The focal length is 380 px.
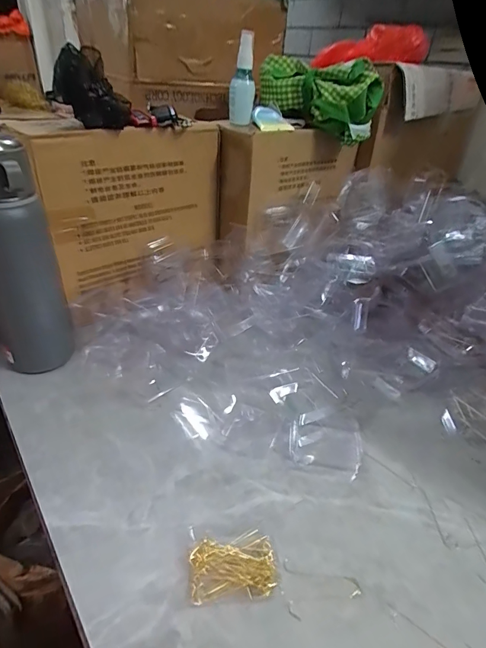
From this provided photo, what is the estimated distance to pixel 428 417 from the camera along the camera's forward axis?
0.48 m

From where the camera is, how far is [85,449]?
416 millimetres

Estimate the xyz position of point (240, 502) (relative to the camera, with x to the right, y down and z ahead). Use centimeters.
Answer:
(-0.3, 17.5, 37.2)

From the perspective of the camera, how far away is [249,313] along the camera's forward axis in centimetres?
57.8

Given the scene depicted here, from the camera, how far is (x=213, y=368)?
52.4cm

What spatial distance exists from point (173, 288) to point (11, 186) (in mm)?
309

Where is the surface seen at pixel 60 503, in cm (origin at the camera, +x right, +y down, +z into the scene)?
(-17.4, 17.1, 36.1)

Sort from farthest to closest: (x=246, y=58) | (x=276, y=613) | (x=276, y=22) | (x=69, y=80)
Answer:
(x=276, y=22) > (x=246, y=58) > (x=69, y=80) > (x=276, y=613)

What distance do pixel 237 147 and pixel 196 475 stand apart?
49.0cm

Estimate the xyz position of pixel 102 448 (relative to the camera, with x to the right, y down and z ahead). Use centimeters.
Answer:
(-15.6, 13.7, 41.9)

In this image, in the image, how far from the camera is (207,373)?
51.8 cm

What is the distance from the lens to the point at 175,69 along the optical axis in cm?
75.7

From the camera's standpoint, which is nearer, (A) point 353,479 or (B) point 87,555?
(B) point 87,555

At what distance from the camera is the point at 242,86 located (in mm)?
583

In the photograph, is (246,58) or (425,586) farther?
(246,58)

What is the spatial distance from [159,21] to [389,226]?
52.4 centimetres

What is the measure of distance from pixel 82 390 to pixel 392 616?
1.304ft

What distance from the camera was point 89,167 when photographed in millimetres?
501

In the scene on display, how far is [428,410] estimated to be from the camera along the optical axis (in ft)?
1.62

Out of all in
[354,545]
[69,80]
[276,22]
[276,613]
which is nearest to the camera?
[276,613]

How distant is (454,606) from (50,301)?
59.2 centimetres

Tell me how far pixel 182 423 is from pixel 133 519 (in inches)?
4.90

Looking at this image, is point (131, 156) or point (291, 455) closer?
point (291, 455)
